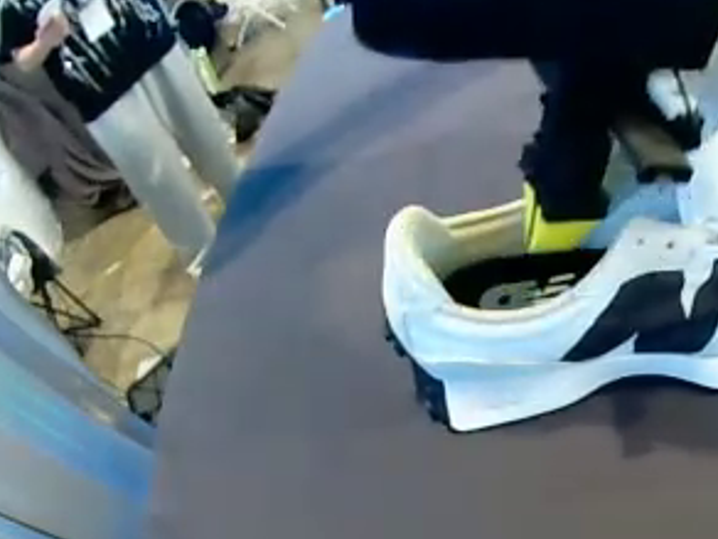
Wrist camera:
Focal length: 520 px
How far off is the spot at pixel (119, 220) from the spot at pixel (284, 486)?
[a] 4.46 m
[b] 7.25 m
[c] 1.68 m
[d] 2.74 m
[d] 2.74 m
How far off is the spot at pixel (178, 301) from the spot at pixel (185, 239)?
[a] 0.07 m
[b] 0.26 m
[c] 0.17 m
[d] 0.11 m
[b] 0.26 m
How far off is the spot at pixel (141, 323) from the spot at pixel (242, 308)?
[a] 5.58 m
[b] 3.06 m
[c] 0.92 m
[d] 1.67 m
[d] 1.67 m
Is the spot at pixel (178, 301) in excess of 2.8 m from the lens?
[a] No
[b] Yes
[a] No
How far is the spot at pixel (284, 486) from me, looking through this camera?
[a] 0.16 m
[b] 0.31 m
[c] 0.61 m
[b] 0.31 m
